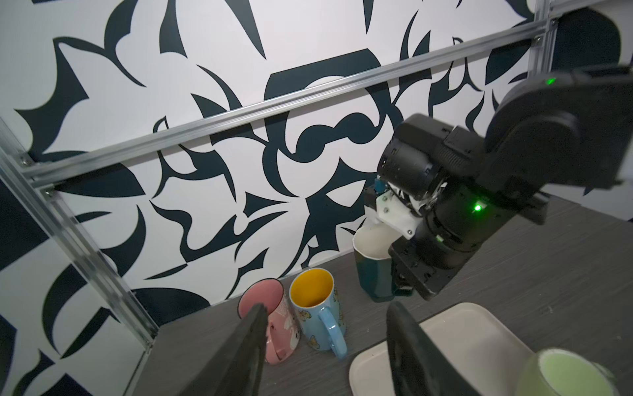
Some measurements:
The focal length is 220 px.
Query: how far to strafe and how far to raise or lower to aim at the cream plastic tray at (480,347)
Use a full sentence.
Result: Before approaching the cream plastic tray, the arm must first move 25.6 cm right and 29.0 cm down.
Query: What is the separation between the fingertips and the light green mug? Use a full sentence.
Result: The light green mug sits 31.9 cm from the gripper's fingertips.
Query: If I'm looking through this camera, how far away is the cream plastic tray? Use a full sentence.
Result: The range from the camera to the cream plastic tray is 36.1 cm.
